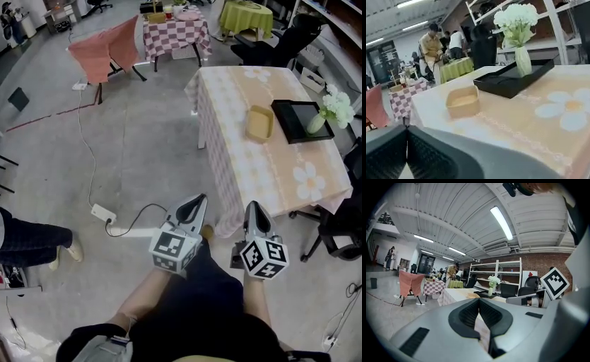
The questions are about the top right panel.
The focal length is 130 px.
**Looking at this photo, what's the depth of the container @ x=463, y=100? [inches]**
21.8

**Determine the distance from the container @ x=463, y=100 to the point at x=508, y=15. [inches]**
13.9

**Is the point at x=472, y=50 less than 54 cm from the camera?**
No

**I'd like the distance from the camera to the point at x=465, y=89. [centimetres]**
56.9

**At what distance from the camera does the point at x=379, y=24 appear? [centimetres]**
332.3

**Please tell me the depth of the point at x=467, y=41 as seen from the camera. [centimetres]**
443.0

